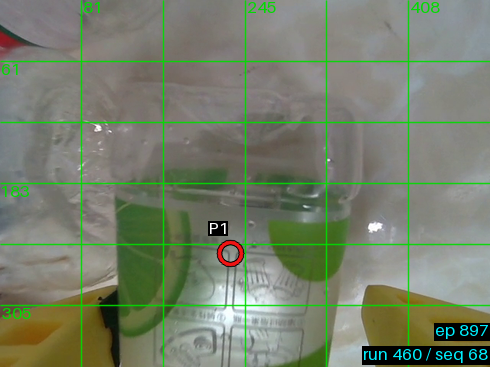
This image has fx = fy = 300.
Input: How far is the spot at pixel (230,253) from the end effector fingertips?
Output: 42 millimeters
